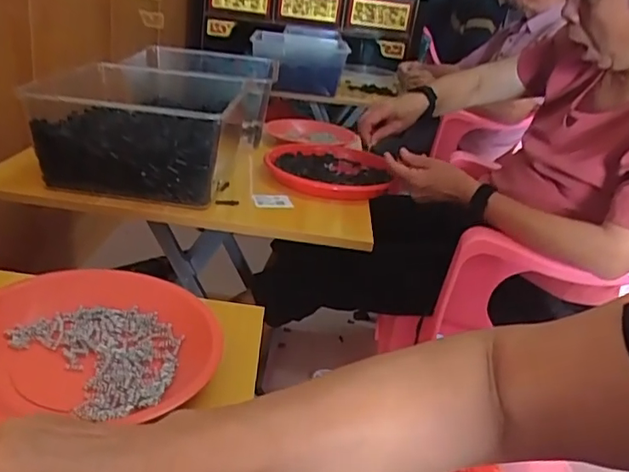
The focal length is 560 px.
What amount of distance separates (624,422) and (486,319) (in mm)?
655

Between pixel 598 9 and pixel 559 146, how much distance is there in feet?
0.749

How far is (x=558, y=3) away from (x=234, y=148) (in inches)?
45.79

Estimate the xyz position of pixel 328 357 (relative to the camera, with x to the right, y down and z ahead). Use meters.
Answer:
(0.033, 0.299, 1.379)

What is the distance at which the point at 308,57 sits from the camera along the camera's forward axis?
1823 millimetres

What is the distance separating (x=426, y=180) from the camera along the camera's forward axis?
2.867ft

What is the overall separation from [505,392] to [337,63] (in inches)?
65.58

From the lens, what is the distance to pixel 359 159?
3.542ft

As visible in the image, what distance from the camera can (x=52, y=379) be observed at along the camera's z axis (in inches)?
15.41

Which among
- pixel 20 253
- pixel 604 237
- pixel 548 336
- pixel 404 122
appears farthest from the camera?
pixel 20 253

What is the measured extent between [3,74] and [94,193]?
0.540m

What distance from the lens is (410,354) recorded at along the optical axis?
14.08 inches

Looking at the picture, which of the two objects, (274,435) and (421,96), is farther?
(421,96)

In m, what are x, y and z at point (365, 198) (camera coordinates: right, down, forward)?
(0.081, -0.061, 0.895)

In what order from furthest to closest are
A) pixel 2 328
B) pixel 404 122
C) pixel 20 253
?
1. pixel 20 253
2. pixel 404 122
3. pixel 2 328

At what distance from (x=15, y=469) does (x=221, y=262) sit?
106.6 centimetres

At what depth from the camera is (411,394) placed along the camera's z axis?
0.338 metres

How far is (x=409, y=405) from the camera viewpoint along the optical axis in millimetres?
338

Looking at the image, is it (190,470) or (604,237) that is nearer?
(190,470)

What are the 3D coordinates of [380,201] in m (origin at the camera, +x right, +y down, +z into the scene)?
(0.104, -0.055, 0.888)

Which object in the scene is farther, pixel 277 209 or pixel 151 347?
pixel 277 209

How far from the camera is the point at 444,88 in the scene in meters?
1.047

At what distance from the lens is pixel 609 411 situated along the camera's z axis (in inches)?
11.56
